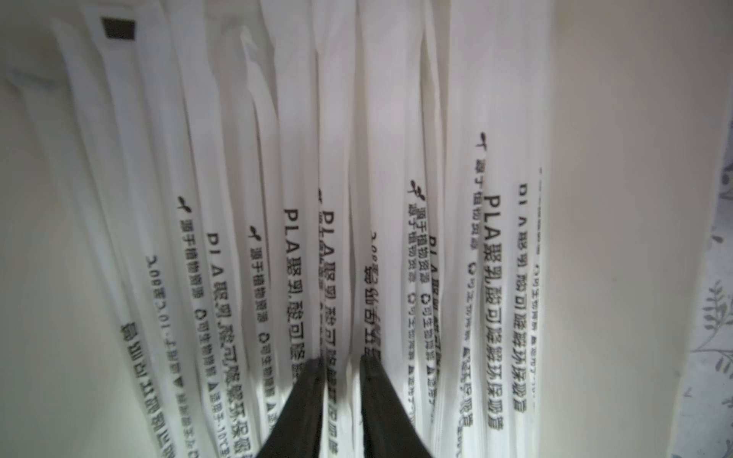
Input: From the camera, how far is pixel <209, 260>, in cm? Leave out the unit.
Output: 8.7
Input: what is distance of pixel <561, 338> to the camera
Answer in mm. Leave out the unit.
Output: 99
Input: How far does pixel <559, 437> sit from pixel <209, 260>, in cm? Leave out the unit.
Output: 15.6
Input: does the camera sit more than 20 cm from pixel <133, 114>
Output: no
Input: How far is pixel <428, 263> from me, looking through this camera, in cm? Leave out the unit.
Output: 9.1
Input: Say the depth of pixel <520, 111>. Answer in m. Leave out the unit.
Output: 0.081
